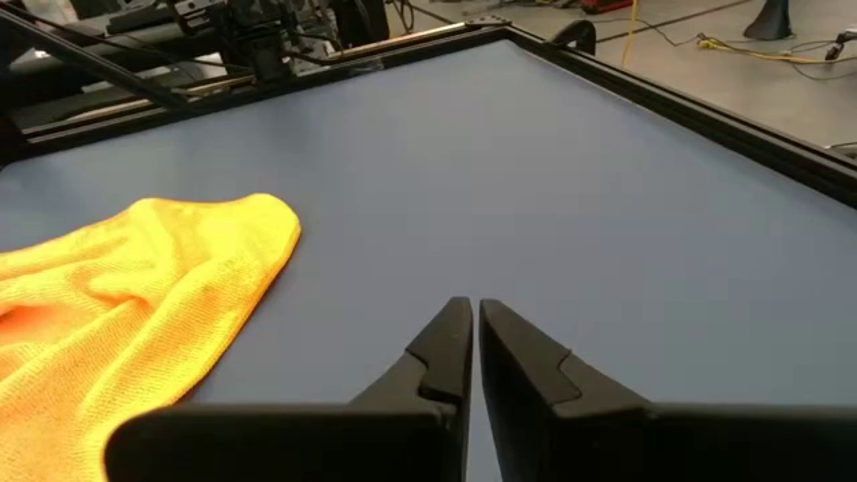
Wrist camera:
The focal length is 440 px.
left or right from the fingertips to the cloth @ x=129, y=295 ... left
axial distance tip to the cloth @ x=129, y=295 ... 19 cm
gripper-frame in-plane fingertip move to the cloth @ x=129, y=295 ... left 23 cm / down 9 cm
